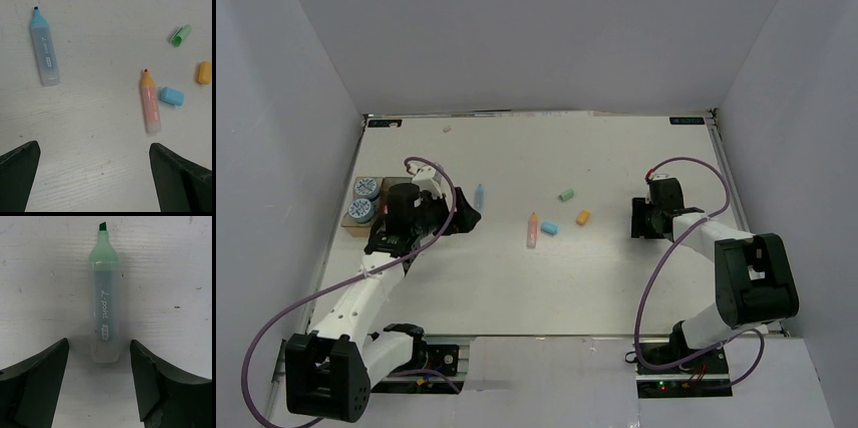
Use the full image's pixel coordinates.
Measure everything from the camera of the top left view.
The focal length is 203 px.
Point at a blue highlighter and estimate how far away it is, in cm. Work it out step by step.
Position in the image: (44, 50)
Endpoints: (33, 48), (53, 44)
Size in pixels = √((53 - 33)² + (48 - 44)²) = 20 px
Real size ≈ 2.5 cm
Depth = focal length · real size / size in pixels = 203 · 2.5 / 20 = 25.4 cm
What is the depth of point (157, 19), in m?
0.354
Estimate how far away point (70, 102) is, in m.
0.279
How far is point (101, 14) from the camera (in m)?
0.308
